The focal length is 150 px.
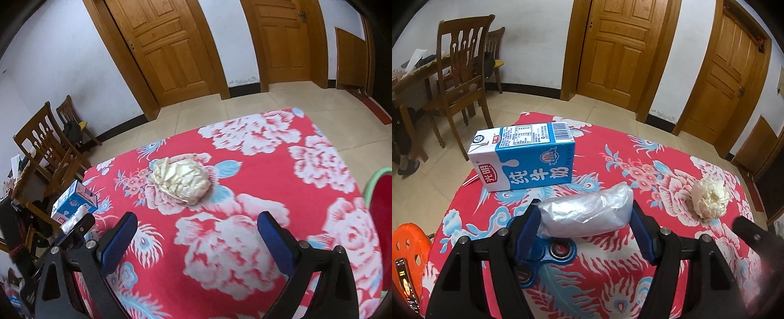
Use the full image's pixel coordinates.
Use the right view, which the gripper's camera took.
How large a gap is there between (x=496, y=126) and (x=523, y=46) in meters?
0.978

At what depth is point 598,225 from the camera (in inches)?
3.82

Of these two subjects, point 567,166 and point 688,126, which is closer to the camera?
point 567,166

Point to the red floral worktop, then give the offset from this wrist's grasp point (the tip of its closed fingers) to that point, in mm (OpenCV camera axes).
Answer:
[612,282], offset (25, 78, -23)

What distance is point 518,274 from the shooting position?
0.310ft

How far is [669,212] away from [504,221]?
0.200m

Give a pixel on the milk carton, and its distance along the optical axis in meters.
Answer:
[524, 157], 0.135 meters

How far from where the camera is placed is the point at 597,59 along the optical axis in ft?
4.664

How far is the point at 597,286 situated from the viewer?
104 millimetres

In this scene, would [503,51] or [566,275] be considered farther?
[503,51]

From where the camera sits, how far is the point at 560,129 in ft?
0.490

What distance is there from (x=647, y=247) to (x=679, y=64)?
1584 millimetres

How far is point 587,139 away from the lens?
250 mm

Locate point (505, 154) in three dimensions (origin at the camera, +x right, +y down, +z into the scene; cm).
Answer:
(-7.4, -0.8, 12.4)

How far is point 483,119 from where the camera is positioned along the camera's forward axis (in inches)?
46.54

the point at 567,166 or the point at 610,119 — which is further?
the point at 610,119

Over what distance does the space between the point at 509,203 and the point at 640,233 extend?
0.450 ft

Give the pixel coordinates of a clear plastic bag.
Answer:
[588,213]

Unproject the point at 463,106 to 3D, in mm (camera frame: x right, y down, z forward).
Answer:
(-798, -367, 685)

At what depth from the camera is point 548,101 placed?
1.556m
